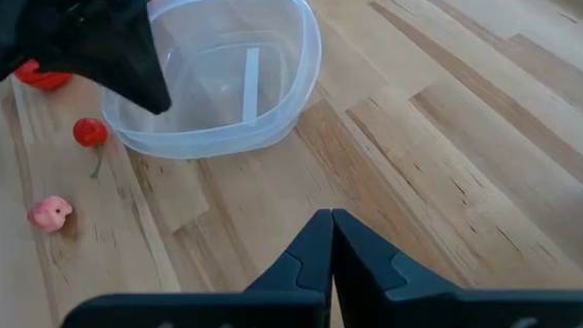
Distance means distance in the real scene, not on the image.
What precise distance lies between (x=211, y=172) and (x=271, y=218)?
0.221ft

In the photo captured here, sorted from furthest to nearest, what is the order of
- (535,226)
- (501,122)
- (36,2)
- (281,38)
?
1. (281,38)
2. (501,122)
3. (535,226)
4. (36,2)

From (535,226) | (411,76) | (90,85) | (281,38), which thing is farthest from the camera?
(90,85)

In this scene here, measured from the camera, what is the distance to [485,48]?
0.280 metres

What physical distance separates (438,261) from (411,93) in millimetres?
136

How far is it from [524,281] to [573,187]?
7.5 centimetres

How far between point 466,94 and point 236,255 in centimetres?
21.8

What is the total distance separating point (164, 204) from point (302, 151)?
4.72 inches

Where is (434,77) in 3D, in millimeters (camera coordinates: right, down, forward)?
(120, -73, 277)

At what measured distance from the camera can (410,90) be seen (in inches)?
10.88

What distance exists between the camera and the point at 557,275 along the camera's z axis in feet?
0.643

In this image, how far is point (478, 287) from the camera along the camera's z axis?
20.2 centimetres

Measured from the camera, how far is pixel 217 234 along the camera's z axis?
9.94 inches

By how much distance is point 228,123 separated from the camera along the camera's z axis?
298 mm

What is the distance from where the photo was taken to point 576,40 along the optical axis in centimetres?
26.6

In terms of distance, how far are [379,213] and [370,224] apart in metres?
0.010

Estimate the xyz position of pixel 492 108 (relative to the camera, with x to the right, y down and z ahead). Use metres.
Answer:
(0.156, -0.043, 0.254)

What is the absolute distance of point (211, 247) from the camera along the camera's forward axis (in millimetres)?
249

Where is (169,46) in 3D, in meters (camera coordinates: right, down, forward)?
(-0.119, -0.115, 0.331)

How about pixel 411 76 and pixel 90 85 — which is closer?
pixel 411 76

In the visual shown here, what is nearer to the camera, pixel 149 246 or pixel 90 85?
pixel 149 246

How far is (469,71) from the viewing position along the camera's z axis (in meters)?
0.273

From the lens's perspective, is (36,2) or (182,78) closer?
(36,2)
